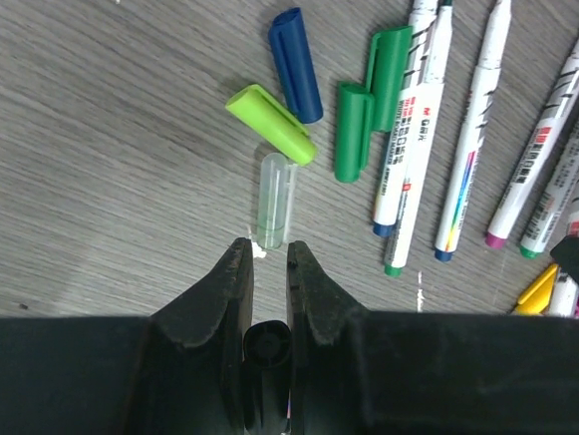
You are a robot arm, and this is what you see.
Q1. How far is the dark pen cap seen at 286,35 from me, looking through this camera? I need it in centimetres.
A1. Depth: 15.2 cm.

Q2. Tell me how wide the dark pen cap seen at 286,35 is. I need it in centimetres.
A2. The dark pen cap seen at 286,35: about 1.3 cm.

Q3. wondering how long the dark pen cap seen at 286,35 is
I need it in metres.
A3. It's about 0.041 m long.

